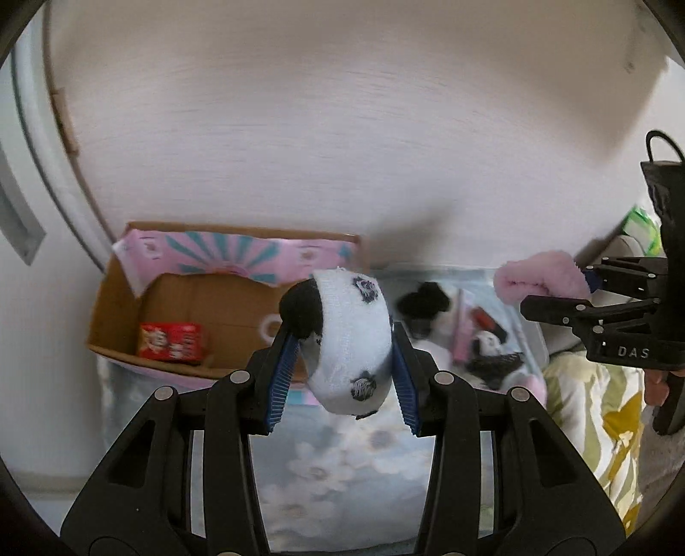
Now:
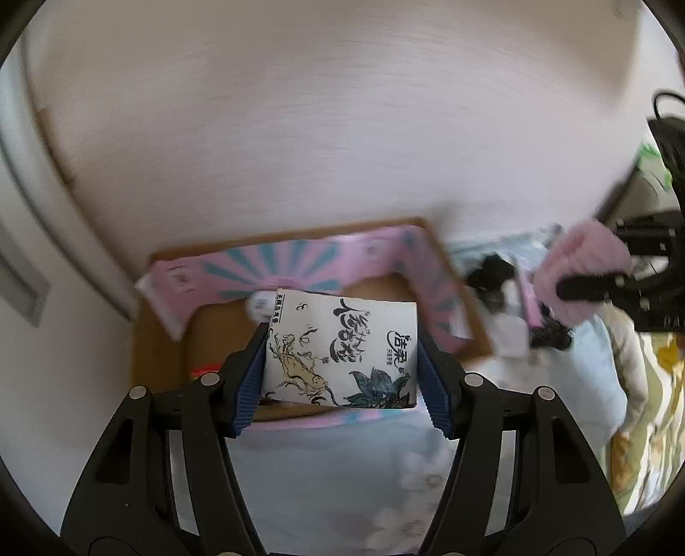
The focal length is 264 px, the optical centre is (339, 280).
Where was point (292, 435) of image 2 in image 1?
hidden
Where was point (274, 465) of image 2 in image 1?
hidden
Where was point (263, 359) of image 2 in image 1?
on the gripper
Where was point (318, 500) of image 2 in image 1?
hidden
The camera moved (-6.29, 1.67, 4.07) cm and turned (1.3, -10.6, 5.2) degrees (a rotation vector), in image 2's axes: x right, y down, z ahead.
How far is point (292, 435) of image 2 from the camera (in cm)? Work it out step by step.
Match in image 1: hidden, so can't triangulate
Depth by eye ≈ 24.3 cm
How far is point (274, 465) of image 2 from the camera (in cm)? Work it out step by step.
Match in image 1: hidden, so can't triangulate
Depth by eye ≈ 22.1 cm
